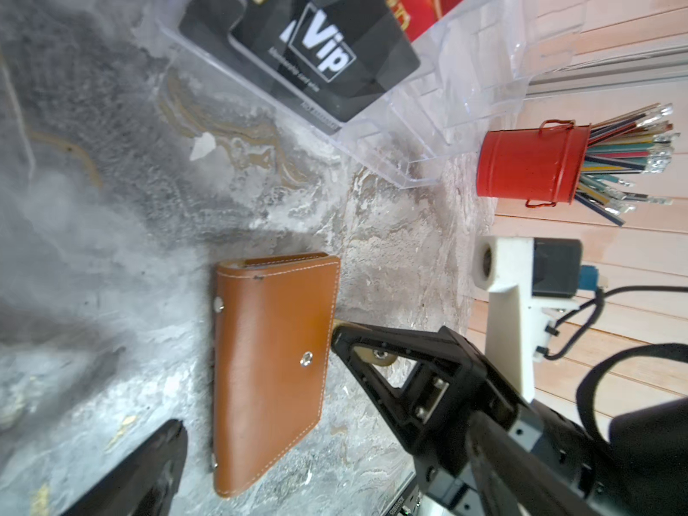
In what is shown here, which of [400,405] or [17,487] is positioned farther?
[400,405]

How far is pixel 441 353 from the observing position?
174 mm

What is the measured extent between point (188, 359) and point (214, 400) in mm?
25

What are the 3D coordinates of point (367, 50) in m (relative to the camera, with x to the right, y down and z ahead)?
(0.009, -0.080, 0.122)

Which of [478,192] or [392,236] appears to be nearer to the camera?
[392,236]

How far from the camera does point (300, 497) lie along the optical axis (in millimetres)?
211

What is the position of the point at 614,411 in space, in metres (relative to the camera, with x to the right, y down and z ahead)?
(0.500, 0.266, 0.564)

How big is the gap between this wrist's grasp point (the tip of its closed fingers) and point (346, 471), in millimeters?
220

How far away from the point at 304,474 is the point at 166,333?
0.534 ft

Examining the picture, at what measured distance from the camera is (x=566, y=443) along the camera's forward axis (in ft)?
0.56

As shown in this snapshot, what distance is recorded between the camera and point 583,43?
1.839 feet

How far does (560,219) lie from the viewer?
24.66 inches

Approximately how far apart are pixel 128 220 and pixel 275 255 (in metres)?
0.07

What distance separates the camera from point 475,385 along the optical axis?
0.557ft

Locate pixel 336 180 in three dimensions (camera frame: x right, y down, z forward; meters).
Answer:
(-0.006, -0.044, 0.180)

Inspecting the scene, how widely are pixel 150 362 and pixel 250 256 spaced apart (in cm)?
5.7

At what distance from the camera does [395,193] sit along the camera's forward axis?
0.809ft

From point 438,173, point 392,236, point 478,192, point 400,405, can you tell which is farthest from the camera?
point 478,192

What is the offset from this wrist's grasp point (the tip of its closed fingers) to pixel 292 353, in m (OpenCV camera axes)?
(-0.021, -0.006, 0.060)

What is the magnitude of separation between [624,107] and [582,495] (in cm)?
69.5

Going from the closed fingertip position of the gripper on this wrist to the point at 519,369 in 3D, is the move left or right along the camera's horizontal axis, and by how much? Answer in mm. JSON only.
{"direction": "right", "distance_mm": 104}

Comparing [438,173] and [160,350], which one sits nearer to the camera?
[160,350]

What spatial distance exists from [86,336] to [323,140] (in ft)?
0.44

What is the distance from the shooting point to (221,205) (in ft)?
0.39

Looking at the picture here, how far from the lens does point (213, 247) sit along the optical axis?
0.12 m

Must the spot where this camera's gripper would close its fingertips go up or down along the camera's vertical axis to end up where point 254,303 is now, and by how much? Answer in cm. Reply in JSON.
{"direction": "up", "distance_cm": 3.4}

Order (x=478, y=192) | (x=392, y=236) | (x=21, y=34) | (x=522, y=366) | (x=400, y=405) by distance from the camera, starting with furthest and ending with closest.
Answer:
(x=478, y=192), (x=392, y=236), (x=400, y=405), (x=522, y=366), (x=21, y=34)
